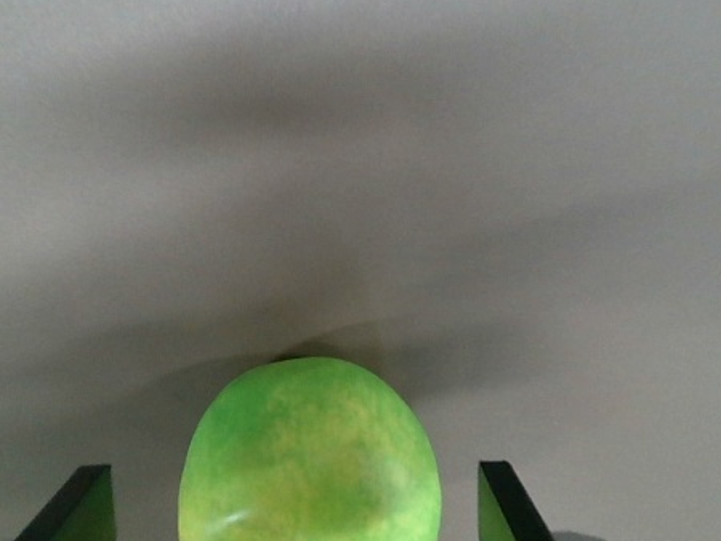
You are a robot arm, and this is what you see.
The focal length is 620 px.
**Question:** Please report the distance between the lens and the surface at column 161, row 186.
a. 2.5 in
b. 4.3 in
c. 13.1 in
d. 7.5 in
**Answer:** d

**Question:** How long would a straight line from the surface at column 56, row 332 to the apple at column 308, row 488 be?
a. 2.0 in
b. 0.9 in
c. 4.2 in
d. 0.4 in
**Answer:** c

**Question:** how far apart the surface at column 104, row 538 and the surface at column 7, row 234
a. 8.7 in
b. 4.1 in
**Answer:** b

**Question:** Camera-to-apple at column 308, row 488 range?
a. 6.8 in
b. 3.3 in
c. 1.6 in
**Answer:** a

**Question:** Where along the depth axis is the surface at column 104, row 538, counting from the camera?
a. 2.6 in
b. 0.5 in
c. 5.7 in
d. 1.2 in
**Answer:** c

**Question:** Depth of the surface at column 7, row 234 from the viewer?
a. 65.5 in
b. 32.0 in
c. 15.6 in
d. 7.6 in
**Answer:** d

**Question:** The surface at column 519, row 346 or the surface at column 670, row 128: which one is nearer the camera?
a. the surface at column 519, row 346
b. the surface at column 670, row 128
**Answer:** b

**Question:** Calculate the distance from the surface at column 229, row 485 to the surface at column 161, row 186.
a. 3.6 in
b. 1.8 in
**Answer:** a

